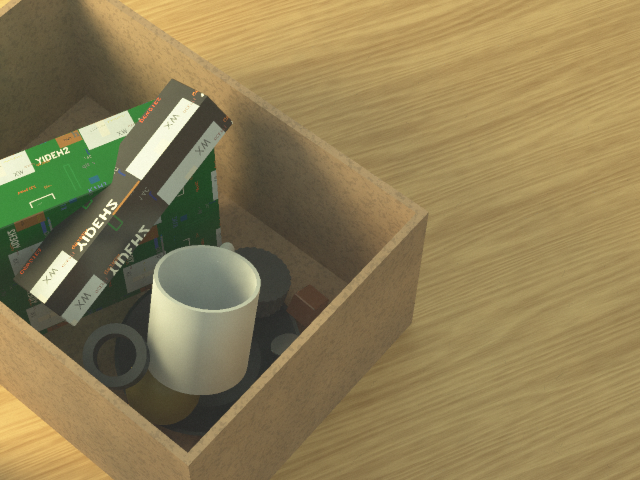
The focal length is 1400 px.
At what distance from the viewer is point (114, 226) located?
1016mm

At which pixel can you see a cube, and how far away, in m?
[307, 305], 1.126 m

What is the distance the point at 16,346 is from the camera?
1.008 metres

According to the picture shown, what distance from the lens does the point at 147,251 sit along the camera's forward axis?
44.43 inches

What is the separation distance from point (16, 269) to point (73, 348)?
0.113 metres

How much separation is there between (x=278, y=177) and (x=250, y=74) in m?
0.201

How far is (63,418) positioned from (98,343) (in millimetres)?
75

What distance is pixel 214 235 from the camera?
45.64 inches

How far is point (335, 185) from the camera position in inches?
42.46

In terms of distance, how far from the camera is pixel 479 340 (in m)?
1.161

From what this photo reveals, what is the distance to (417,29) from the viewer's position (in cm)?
133.7

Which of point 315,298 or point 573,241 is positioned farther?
point 573,241

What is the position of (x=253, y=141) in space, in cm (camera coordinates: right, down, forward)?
(-5.3, -7.9, 112.1)

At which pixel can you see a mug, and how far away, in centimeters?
[197,335], 100.1 centimeters

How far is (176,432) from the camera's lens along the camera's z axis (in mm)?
1109

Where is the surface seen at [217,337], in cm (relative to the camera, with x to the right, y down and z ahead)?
(-7.4, 7.0, 100.5)

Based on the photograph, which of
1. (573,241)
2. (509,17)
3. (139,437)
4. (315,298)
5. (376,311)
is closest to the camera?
(139,437)

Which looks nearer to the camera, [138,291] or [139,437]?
[139,437]

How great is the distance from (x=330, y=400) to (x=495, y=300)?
177mm
